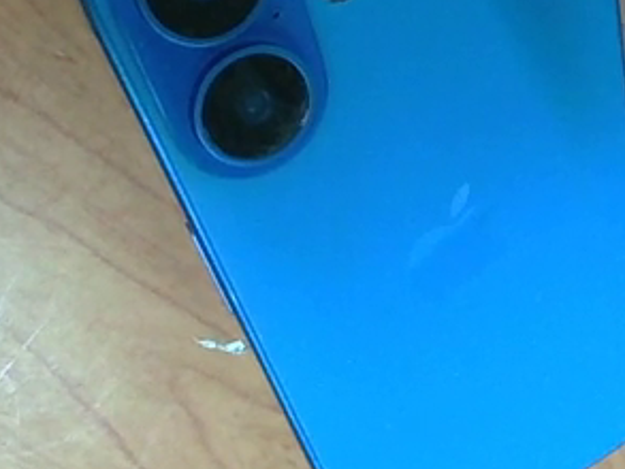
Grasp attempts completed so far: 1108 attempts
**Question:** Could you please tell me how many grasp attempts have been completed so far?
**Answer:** 1108 grasp attempts have been completed so far.

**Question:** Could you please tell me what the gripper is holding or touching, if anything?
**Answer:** Nothing visible; no gripper in view.

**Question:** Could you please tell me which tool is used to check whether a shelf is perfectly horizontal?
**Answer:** A spirit level.

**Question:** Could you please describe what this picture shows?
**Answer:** A blue phone with an Apple logo and round dark camera lenses lies face down on a scratched, wood-grained surface.

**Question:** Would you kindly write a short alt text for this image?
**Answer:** Close-up of the back of a blue phone on a wood-grained surface.

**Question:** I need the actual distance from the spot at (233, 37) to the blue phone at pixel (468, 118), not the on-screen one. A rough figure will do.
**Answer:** 42 mm

